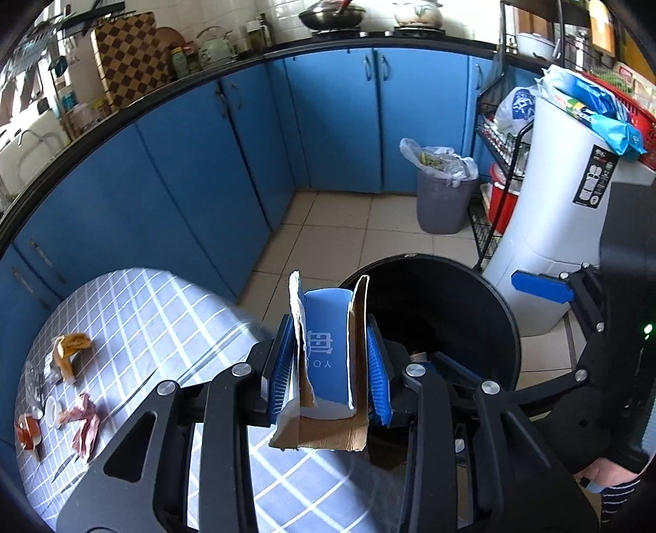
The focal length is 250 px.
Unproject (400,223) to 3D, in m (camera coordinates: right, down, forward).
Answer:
(0.339, -0.189, 1.126)

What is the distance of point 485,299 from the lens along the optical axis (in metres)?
0.260

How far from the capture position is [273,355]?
8.3 cm

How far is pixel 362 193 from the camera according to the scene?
130.5cm

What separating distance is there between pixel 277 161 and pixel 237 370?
1.149m

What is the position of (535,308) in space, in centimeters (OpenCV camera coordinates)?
(61.6, 13.1, 55.4)

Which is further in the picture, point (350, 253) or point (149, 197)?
point (350, 253)

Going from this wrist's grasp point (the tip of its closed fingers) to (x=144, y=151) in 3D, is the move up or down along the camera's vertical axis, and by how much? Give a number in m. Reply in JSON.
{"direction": "up", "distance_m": 0.296}

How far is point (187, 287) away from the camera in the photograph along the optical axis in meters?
0.214

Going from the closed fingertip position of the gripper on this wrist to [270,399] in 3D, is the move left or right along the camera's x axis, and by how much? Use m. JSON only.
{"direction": "left", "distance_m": 0.017}

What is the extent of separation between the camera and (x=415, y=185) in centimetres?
115.4

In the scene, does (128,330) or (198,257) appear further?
(198,257)

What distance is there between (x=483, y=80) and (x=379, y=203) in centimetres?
79.9

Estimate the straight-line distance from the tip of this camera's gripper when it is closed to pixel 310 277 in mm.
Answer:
861

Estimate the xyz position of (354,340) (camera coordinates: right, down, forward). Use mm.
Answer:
(11, 32, 103)

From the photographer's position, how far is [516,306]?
0.577 meters

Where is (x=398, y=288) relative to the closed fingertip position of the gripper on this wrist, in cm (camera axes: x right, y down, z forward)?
(9.3, -0.3, 19.3)

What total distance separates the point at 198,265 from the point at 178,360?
591 mm

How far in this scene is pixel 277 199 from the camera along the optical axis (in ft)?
3.707

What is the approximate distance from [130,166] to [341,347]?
592 millimetres

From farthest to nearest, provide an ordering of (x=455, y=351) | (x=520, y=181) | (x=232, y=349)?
(x=520, y=181)
(x=455, y=351)
(x=232, y=349)

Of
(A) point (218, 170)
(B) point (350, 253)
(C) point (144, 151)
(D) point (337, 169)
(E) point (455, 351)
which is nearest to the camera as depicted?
(E) point (455, 351)

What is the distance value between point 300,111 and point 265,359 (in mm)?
1156

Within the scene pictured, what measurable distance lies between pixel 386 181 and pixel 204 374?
1.203 meters

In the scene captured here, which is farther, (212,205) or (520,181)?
(212,205)

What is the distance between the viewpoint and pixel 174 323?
189mm

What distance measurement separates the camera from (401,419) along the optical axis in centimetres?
6.2
